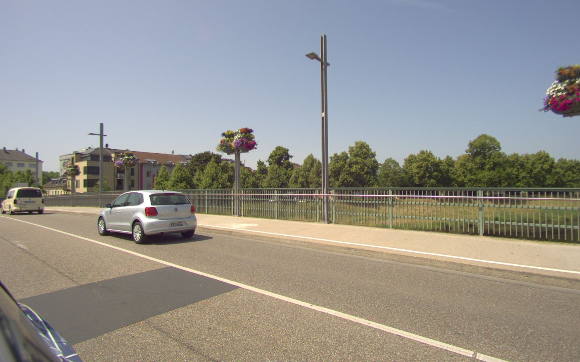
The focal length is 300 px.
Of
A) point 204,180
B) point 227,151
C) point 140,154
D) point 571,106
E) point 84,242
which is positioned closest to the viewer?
point 571,106

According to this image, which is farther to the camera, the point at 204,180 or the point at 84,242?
the point at 204,180

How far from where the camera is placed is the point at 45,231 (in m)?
10.8

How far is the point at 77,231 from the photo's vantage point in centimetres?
1055

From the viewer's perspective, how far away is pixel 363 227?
10062 millimetres

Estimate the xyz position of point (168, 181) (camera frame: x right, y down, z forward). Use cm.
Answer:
(-2359, 31, 6057)

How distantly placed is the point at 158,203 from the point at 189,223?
94 cm

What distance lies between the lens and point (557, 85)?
7.07 m

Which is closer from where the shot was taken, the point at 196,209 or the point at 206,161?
the point at 196,209

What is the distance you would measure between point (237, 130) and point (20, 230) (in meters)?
9.14

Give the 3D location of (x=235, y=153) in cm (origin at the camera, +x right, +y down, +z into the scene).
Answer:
(-242, -123, 1446)

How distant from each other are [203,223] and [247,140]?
6272 mm

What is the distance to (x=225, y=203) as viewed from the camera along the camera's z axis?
1503 cm

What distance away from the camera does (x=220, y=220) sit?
1296 cm

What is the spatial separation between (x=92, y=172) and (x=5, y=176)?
23105 millimetres

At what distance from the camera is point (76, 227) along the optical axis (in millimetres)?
12400

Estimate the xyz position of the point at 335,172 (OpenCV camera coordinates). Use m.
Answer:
(13.27, -1.93, 79.66)

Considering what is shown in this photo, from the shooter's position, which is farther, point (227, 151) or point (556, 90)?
point (227, 151)

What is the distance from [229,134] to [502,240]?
37.3 ft

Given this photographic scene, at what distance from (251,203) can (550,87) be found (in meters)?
10.7

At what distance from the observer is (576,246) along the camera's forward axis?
22.2 ft

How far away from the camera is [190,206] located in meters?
8.13

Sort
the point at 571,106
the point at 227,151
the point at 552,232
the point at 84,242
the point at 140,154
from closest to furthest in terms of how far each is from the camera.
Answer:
the point at 571,106
the point at 552,232
the point at 84,242
the point at 227,151
the point at 140,154
